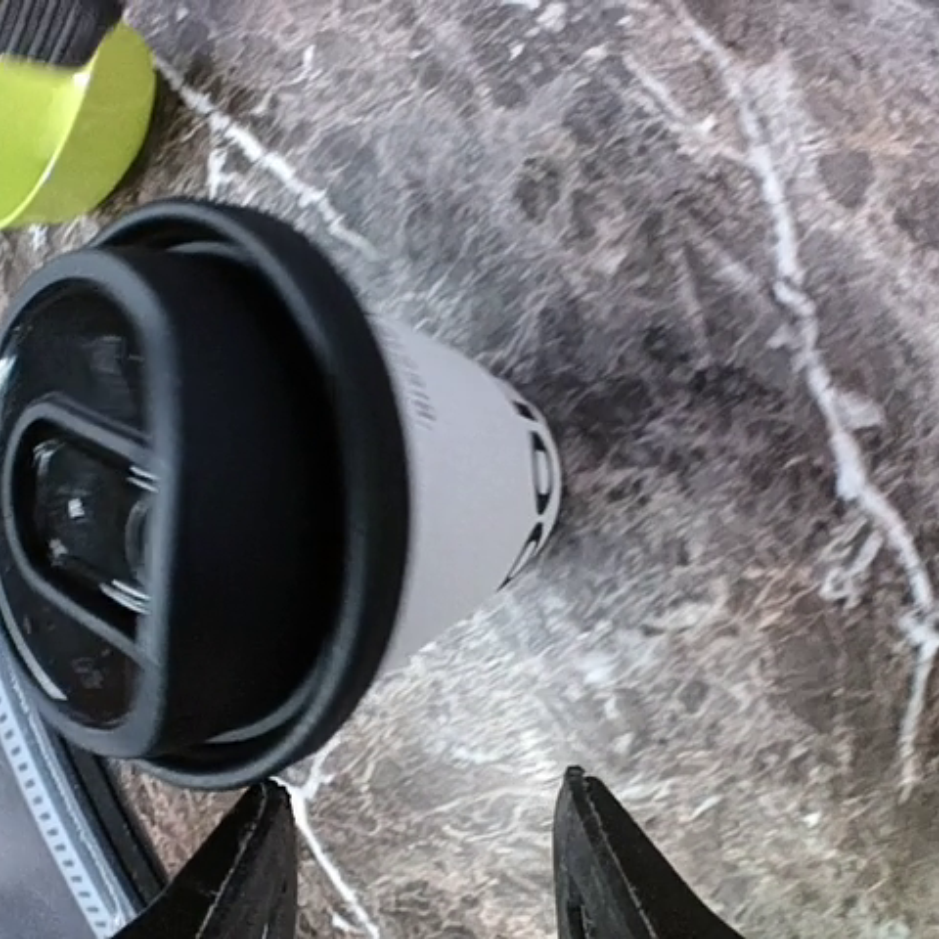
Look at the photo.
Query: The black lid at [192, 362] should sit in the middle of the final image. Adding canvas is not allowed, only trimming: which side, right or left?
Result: right
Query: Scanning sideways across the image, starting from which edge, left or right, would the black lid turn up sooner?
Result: left
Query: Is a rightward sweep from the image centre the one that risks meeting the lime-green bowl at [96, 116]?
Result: no
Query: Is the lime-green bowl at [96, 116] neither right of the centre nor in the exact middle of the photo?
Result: yes
